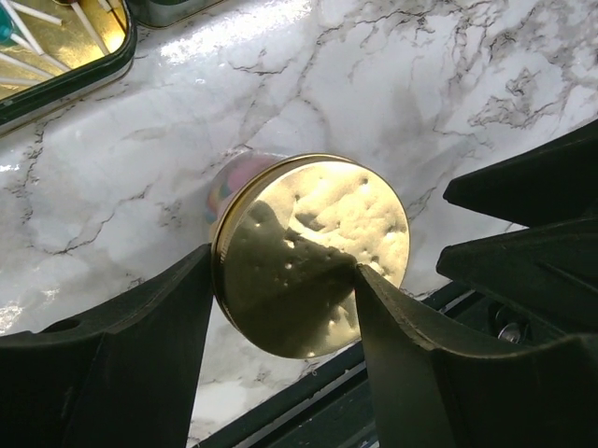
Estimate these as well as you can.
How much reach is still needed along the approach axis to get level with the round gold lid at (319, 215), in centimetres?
1.0 centimetres.
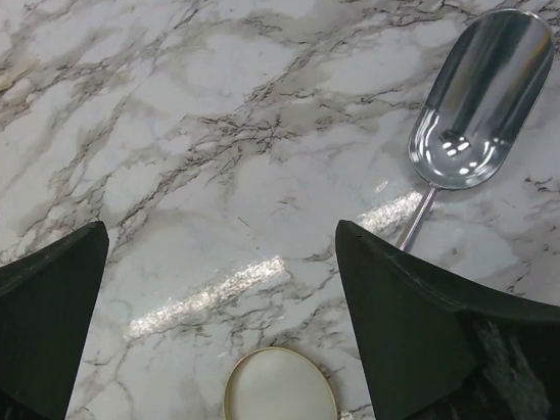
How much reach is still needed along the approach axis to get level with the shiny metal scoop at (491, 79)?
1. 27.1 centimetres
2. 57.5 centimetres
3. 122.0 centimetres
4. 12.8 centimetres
4
